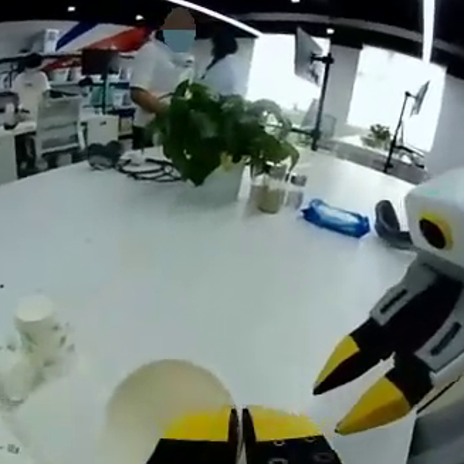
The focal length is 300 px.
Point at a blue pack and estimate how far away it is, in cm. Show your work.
Location: (335, 219)
Edge pixels: (303, 207), (369, 231)
Size in pixels = √((369 − 303)² + (231 − 207)²) = 70 px
True size ≈ 17.8 cm
Distance from the camera = focal length × true size ÷ size in pixels = 300 × 17.8 ÷ 70 = 76.3 cm
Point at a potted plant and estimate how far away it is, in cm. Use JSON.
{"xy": [217, 134], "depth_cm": 61.6}
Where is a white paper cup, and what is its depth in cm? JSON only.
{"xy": [43, 329], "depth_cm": 24.7}
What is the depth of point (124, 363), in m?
0.317
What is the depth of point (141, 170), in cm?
92.9
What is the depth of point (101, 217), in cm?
62.1
